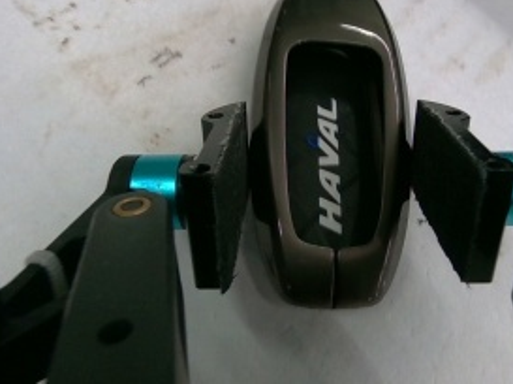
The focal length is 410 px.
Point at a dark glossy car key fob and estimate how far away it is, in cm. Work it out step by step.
Position in the image: (329, 144)
Edges: (250, 146), (408, 146)
Size in pixels = 408 - 250 = 158 px
Actual size: about 3.8 cm
Distance = focal length * actual size / size in pixels = 410 * 3.8 / 158 = 9.9 cm
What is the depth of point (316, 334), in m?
0.101
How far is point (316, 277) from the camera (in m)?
0.087
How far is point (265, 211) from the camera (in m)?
0.091
